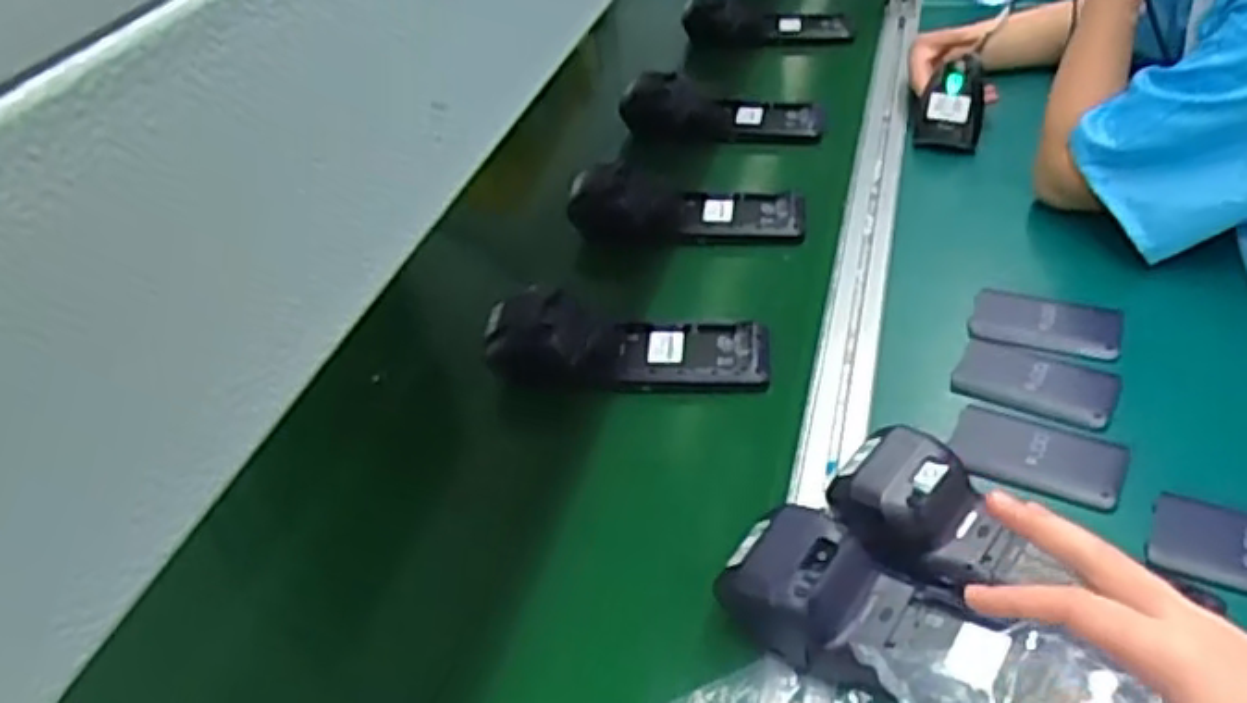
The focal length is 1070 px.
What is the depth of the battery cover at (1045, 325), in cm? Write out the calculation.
Endpoints: (972, 312), (1122, 338)
Physical size ≈ 12.5 cm
Size in the image = √((1122 − 972)² + (338 − 312)²) = 152 px
Depth = focal length × physical size ÷ size in the image = 1070 × 12.5 ÷ 152 = 88.0 cm
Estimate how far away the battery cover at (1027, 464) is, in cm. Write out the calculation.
Endpoints: (952, 433), (1124, 482)
Physical size ≈ 12.5 cm
Size in the image = √((1124 − 952)² + (482 − 433)²) = 179 px
Depth = focal length × physical size ÷ size in the image = 1070 × 12.5 ÷ 179 = 74.7 cm
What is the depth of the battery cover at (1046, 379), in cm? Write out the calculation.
Endpoints: (958, 361), (1115, 405)
Physical size ≈ 12.4 cm
Size in the image = √((1115 − 958)² + (405 − 361)²) = 163 px
Depth = focal length × physical size ÷ size in the image = 1070 × 12.4 ÷ 163 = 81.4 cm
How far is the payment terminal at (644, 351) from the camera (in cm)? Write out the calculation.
Endpoints: (484, 333), (769, 346)
Physical size ≈ 23.2 cm
Size in the image = √((769 − 484)² + (346 − 333)²) = 285 px
Depth = focal length × physical size ÷ size in the image = 1070 × 23.2 ÷ 285 = 87.1 cm
